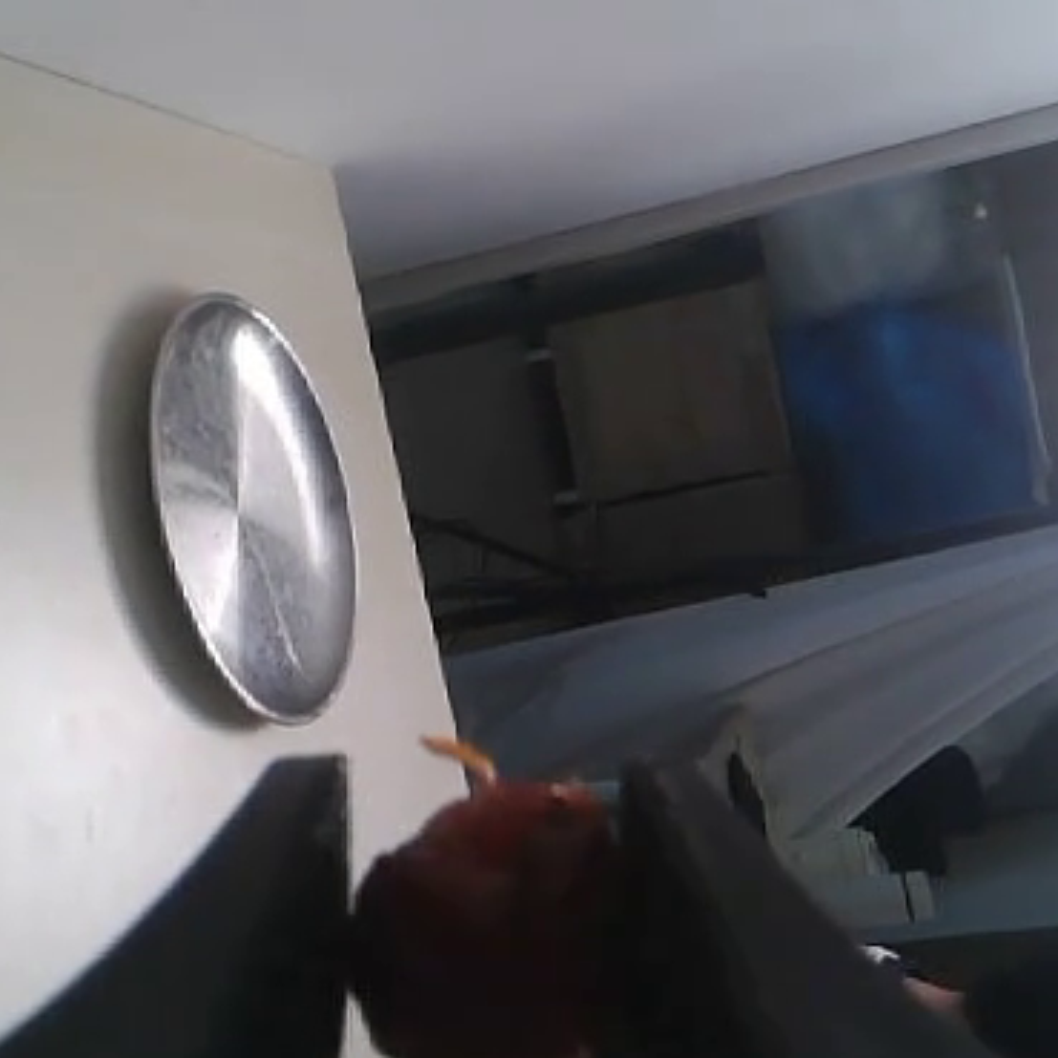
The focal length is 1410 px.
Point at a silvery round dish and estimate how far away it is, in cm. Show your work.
Position in the image: (242, 448)
Edge pixels: (215, 297), (292, 720)
Size in pixels = sqrt((292 - 215)^2 + (720 - 297)^2) = 430 px
Real size: about 20.3 cm
Distance from the camera = focal length * real size / size in pixels = 1410 * 20.3 / 430 = 66.6 cm
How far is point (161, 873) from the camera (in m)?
0.540
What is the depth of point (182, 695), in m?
0.583
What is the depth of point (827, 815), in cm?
218.6
